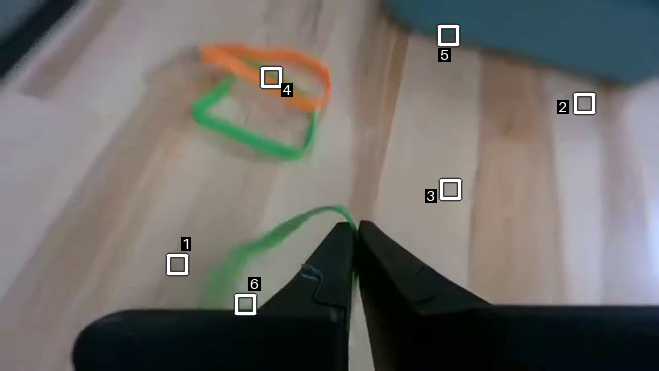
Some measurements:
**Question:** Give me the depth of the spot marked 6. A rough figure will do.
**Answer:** 127 millimetres

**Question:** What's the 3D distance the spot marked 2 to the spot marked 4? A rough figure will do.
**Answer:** 181 millimetres

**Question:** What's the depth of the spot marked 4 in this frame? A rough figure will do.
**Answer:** 178 millimetres

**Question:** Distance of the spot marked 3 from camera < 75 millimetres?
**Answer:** No

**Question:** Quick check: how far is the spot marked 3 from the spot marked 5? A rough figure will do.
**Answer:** 100 millimetres

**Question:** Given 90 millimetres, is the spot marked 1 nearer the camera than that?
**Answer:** No

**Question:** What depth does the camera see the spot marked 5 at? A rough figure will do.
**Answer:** 199 millimetres

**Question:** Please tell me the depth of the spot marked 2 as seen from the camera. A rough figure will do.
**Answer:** 193 millimetres

